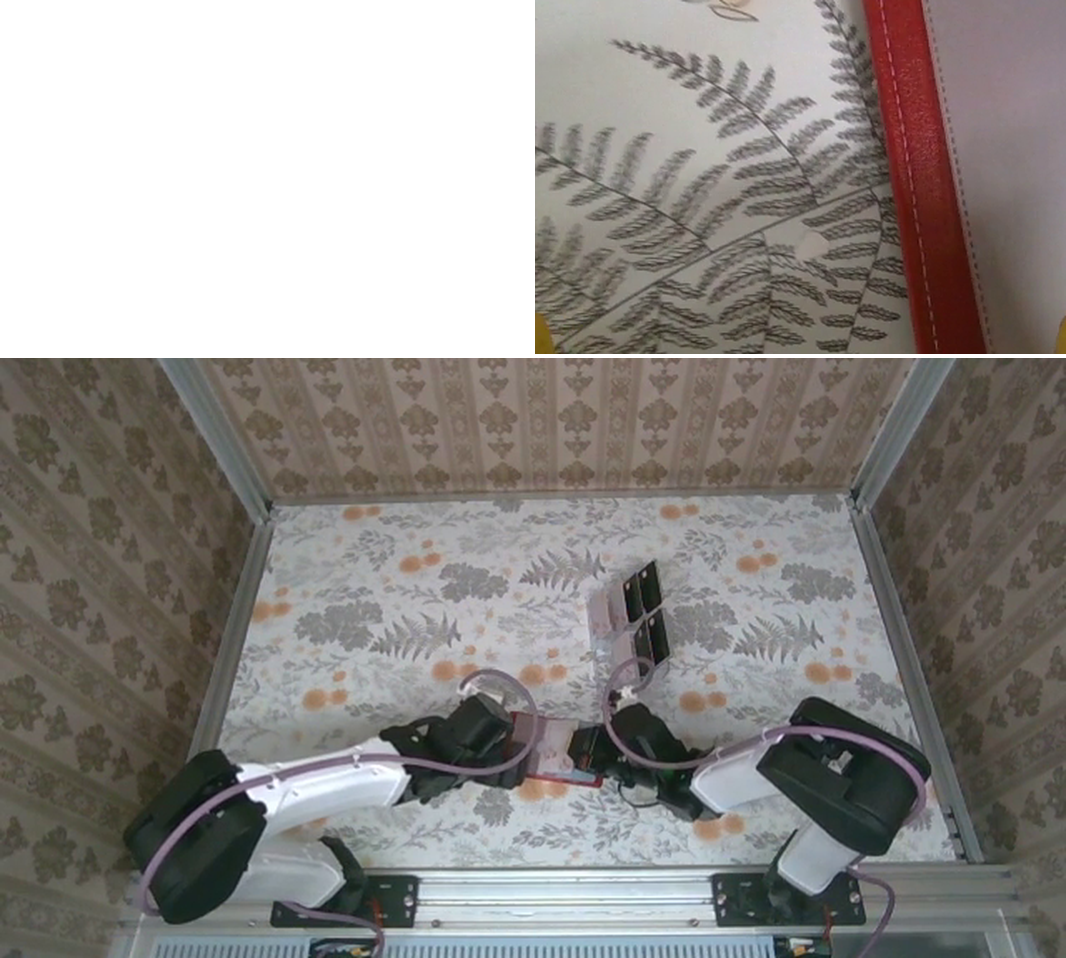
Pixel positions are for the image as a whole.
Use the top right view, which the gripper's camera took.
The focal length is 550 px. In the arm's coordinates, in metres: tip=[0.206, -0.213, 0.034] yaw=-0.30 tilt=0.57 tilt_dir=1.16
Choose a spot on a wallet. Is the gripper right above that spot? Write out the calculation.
Wallet: at (916, 218)
Spot straight below the gripper: (816, 307)
Gap right in the image ~ 0.020 m
Gap up in the image ~ 0.019 m
Image right, in the arm's axes = (cos(yaw), sin(yaw)) = (cos(-0.30), sin(-0.30)) = (0.955, -0.296)
Image up, in the arm's axes = (-sin(yaw), cos(yaw)) = (0.296, 0.955)
Move = gap right * image right + gap up * image up = 0.020 * (0.955, -0.296) + 0.019 * (0.296, 0.955) = (0.025, 0.012) m
Target = tip + move = (0.206, -0.213) + (0.025, 0.012) = (0.231, -0.201) m
Distance to move = sqrt(0.025**2 + 0.012**2) = 0.028 m
Lined up (within 0.02 m)? 0.028 >= 0.02, so no
